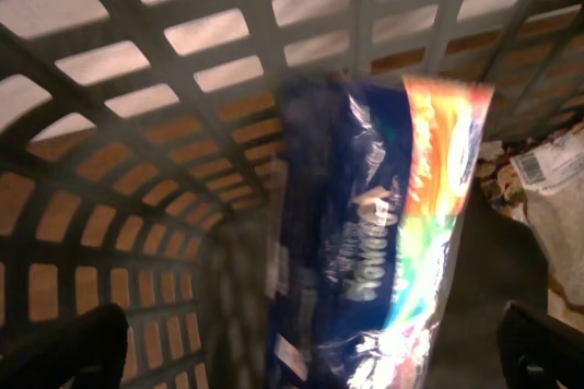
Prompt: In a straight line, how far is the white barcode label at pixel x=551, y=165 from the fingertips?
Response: Roughly 23.9 cm.

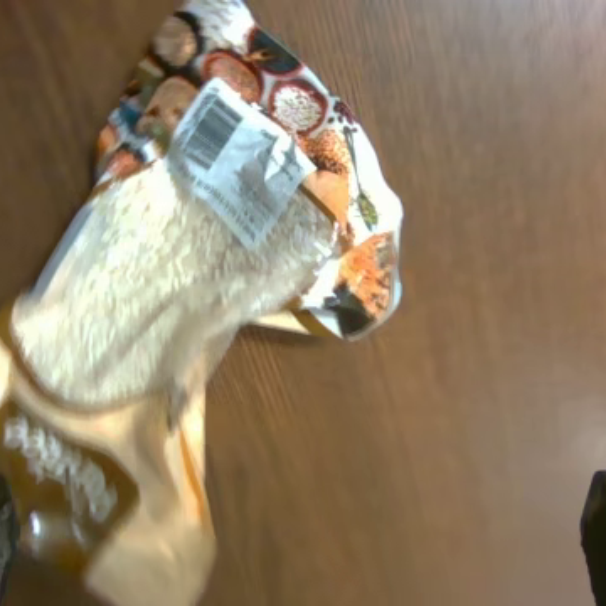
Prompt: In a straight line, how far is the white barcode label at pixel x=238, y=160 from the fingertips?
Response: Roughly 12.8 cm.

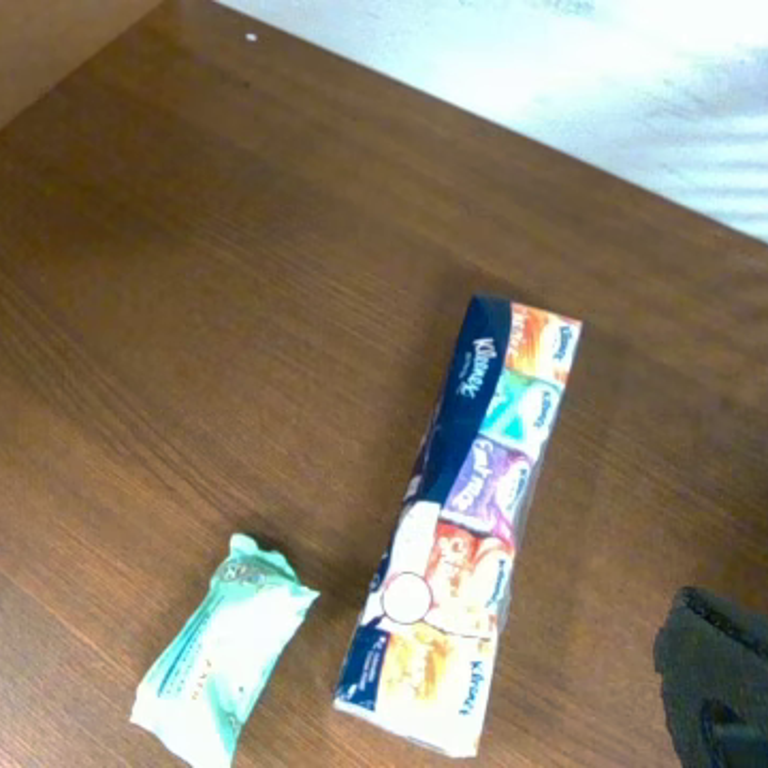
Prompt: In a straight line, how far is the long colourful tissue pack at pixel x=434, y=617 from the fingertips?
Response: Roughly 28.4 cm.

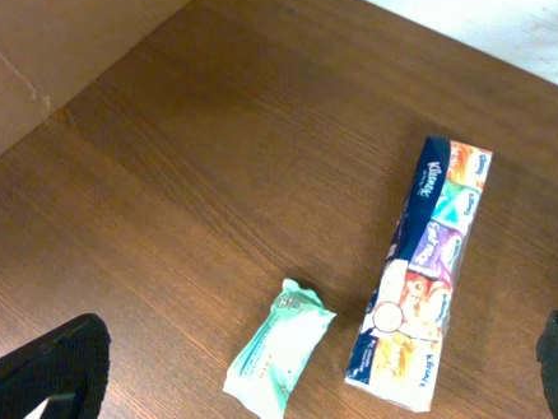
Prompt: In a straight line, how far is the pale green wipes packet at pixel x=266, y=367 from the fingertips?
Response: Roughly 31.1 cm.

